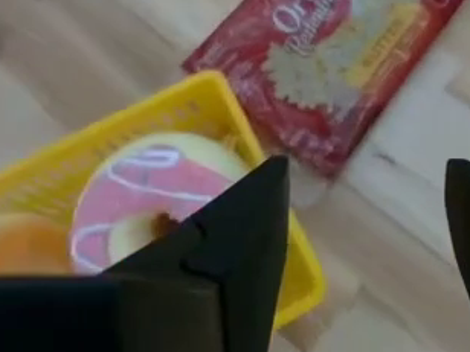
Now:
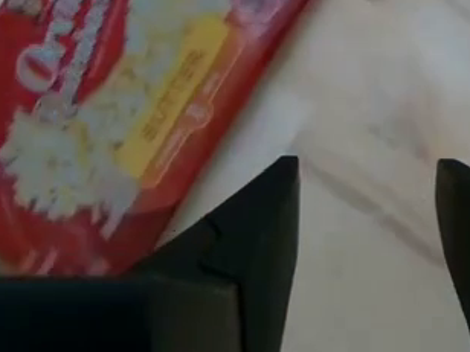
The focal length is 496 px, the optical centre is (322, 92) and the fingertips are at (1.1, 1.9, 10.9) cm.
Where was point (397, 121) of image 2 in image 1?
out of view
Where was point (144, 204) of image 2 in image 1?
[365, 102]
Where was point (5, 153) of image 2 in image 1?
[265, 67]
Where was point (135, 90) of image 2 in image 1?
[356, 38]
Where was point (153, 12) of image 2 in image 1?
out of view
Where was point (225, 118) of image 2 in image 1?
[416, 58]
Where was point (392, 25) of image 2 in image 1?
out of view
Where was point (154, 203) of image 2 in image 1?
[372, 101]
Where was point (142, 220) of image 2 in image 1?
[363, 112]
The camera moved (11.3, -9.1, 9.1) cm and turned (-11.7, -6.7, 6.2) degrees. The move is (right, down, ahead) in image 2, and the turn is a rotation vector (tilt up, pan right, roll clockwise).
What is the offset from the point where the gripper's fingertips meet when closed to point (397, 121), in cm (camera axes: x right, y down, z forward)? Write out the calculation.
Same point in image 1: out of view, so can't triangulate
Depth by eye ≈ 17.2 cm
Right of the camera = (x - centre x) × depth / focal length = (397 - 322) × 17.2 / 496 = 2.6 cm
Down from the camera = (y - centre y) × depth / focal length = (121 - 92) × 17.2 / 496 = 1.0 cm
From the fingertips = (right, down, depth) - fingertips = (2.6, 1.0, 17.2) - (1.1, 1.9, 10.9) = (1.5, -0.9, 6.3) cm
Between the fingers? no
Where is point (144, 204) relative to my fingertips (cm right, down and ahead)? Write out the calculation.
Same point in image 1: (365, 102)
Lens distortion: small
Corrected for the turn = (365, 102) rotated by (11.7, 6.7, -6.2) degrees = (421, -9)
Disparity in x = 421 - 144 = 277 px
Pixels from centre = 421 - 322 = 99 px
Depth = (focal length × move right - pixels from centre × move ahead) / disparity = (496 × 11.3 - 99 × 9.1) / 277 = (5604.8 - 900.9) / 277 = 4703.9 / 277 = 17.0 cm
Right of the camera = (x - centre x) × depth / focal length = (144 - 322) × 17.0 / 496 = -6.1 cm
Down from the camera = (y - centre y) × depth / focal length = (204 - 92) × 17.0 / 496 = 3.8 cm
From the fingertips = (right, down, depth) - fingertips = (-6.1, 3.8, 17.0) - (1.1, 1.9, 10.9) = (-7.2, 1.9, 6.1) cm
Between the fingers? no
